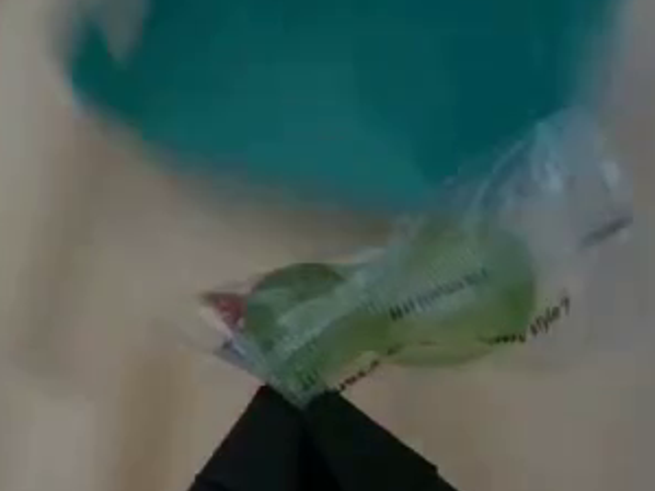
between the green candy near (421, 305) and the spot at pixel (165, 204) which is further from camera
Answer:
the spot at pixel (165, 204)
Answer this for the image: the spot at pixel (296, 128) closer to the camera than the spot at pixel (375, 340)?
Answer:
no
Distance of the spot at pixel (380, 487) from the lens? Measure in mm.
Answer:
71 millimetres
